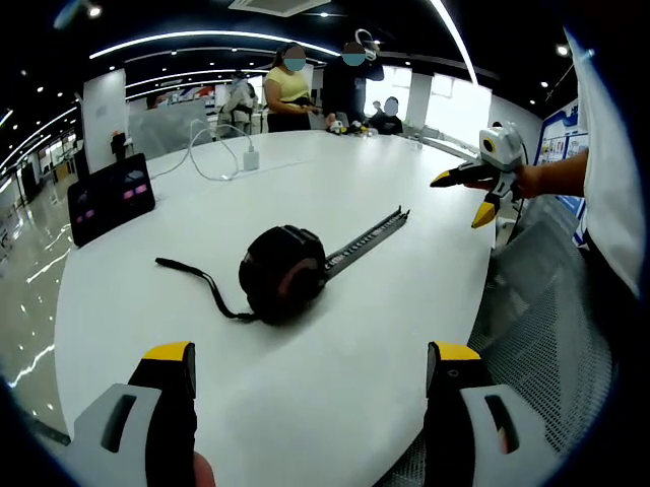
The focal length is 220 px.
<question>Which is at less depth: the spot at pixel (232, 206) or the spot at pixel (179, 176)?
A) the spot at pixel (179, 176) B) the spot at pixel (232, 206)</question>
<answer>B) the spot at pixel (232, 206)</answer>
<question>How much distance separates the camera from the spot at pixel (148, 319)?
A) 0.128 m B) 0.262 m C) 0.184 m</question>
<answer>C) 0.184 m</answer>
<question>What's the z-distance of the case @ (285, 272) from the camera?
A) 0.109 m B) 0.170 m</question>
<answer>B) 0.170 m</answer>
